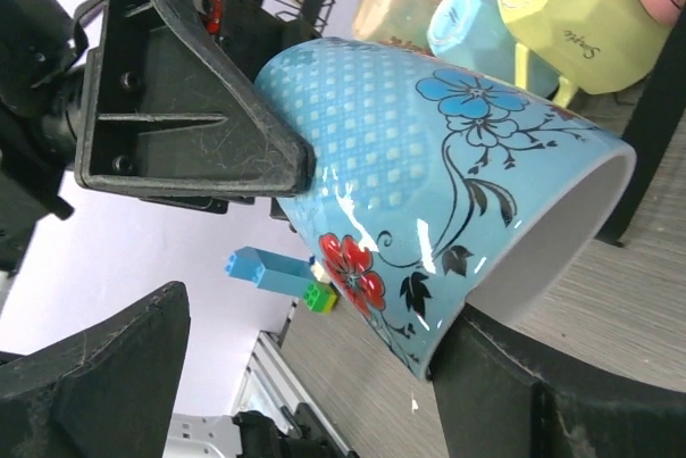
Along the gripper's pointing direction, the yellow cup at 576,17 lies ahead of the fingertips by 0.235 metres.
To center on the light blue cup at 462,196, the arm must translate right.
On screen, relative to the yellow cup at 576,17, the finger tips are lower.
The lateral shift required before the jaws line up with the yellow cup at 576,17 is 0.177 metres right.
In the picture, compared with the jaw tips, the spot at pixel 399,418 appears lower.
